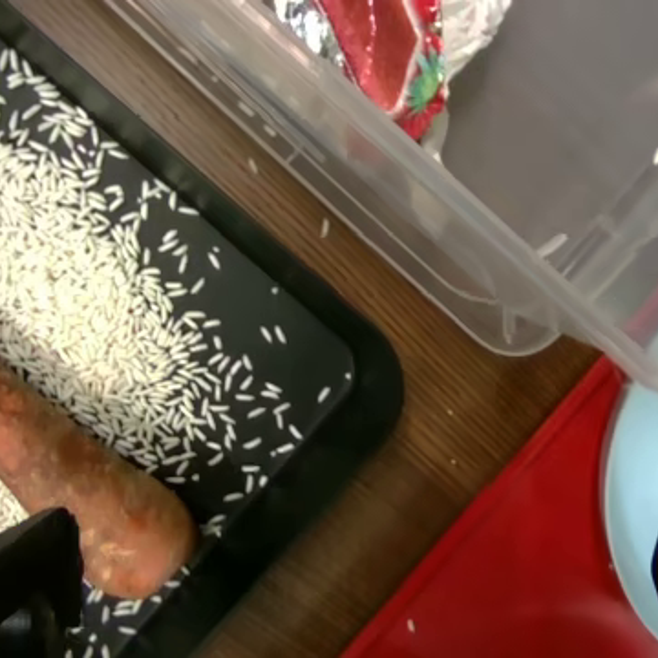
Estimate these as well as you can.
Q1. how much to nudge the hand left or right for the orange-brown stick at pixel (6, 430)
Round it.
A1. left by 11 centimetres

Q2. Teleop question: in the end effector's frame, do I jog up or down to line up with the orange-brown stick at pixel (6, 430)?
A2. down

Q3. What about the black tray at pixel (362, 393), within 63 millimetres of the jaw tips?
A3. no

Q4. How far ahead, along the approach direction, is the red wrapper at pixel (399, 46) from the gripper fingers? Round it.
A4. 13 centimetres

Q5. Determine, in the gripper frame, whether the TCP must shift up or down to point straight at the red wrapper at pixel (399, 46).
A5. up

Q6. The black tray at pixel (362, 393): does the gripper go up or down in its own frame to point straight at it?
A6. down

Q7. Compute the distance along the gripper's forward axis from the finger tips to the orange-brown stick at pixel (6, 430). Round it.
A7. 8 centimetres

